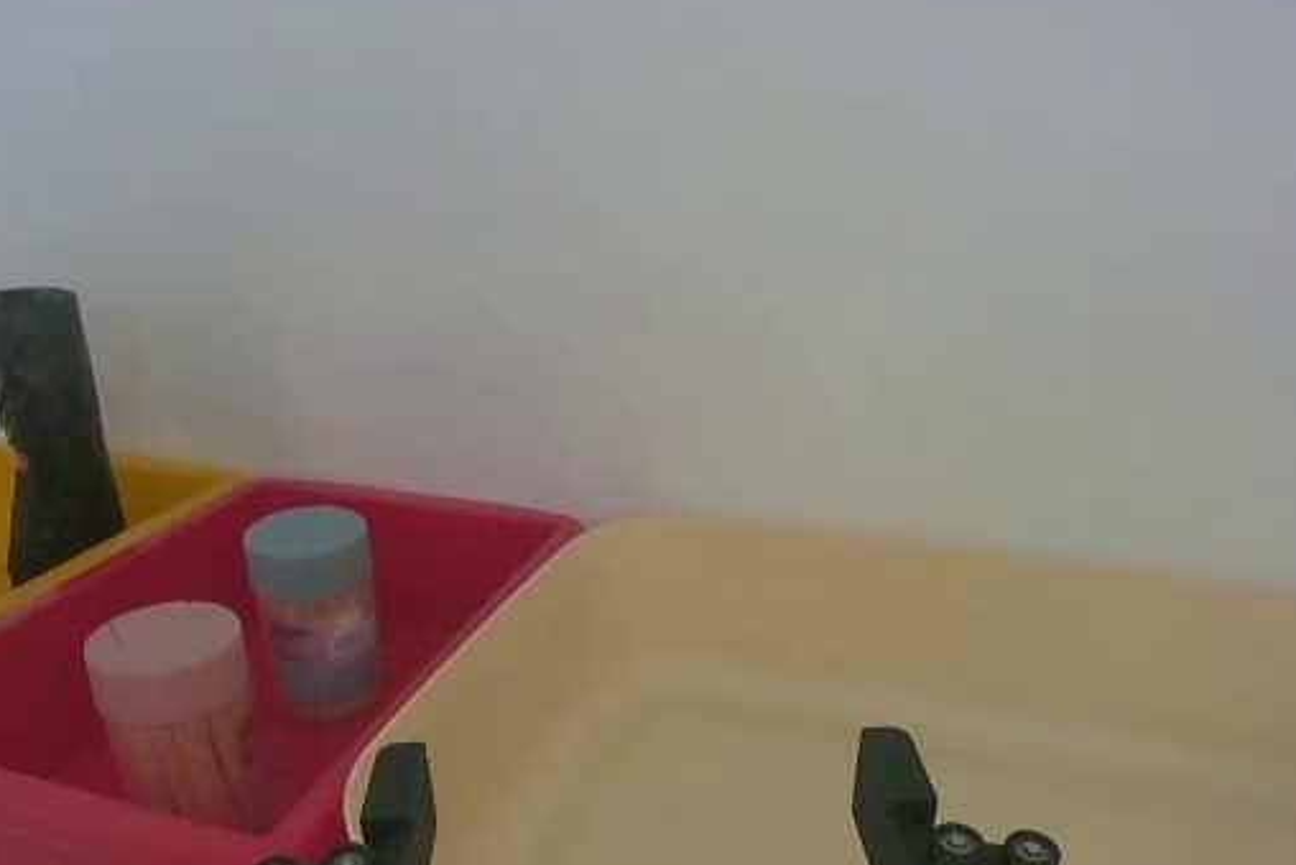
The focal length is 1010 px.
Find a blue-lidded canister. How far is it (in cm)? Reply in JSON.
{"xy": [307, 552], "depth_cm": 38.9}
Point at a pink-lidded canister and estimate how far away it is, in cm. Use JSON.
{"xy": [172, 687], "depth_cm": 31.3}
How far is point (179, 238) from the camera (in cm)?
47.1
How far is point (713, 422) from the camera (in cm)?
42.6
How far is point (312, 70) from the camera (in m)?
0.414
